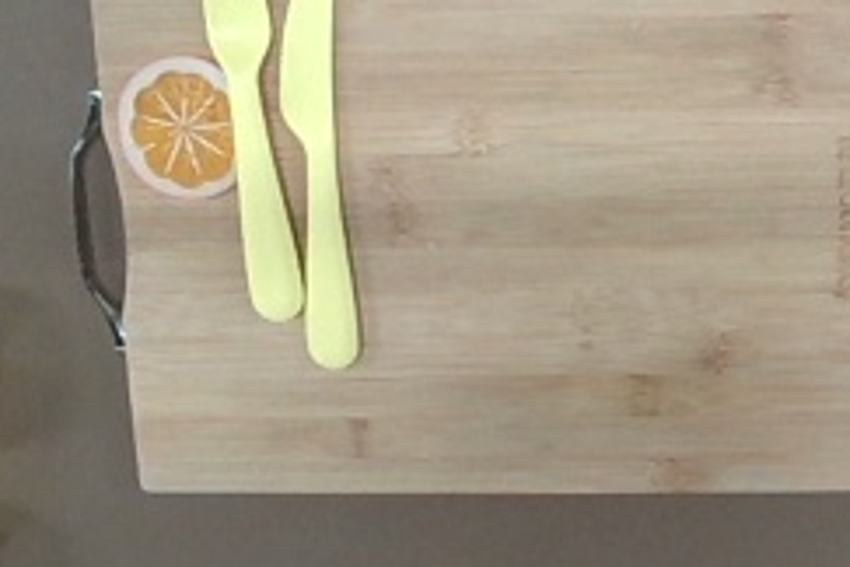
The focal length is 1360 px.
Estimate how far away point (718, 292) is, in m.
0.562
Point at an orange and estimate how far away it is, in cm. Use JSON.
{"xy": [173, 120], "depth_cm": 54.5}
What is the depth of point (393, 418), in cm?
57.7
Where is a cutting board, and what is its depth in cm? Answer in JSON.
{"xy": [631, 138], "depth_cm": 54.8}
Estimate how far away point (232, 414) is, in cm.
57.8
